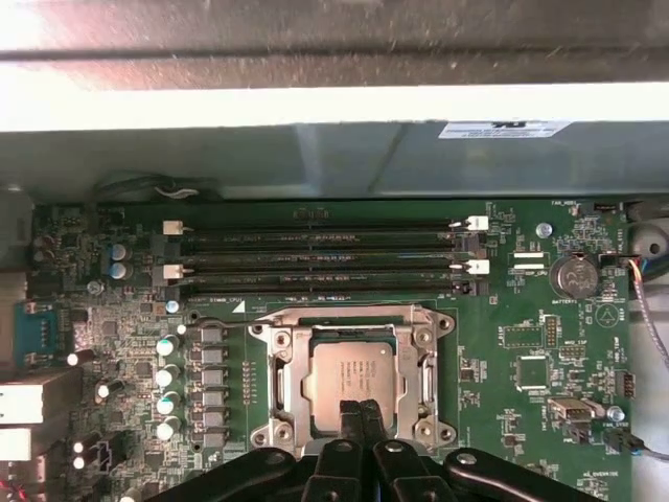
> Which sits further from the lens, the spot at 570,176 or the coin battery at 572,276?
the coin battery at 572,276
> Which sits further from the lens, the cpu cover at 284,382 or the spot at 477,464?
the cpu cover at 284,382
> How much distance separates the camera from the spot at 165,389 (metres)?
roughly 0.206 metres
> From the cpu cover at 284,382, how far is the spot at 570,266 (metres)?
roughly 0.152 metres
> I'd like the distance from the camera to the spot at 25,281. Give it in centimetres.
roughly 18.2 centimetres
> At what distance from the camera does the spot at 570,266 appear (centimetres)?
roughly 20.4 centimetres
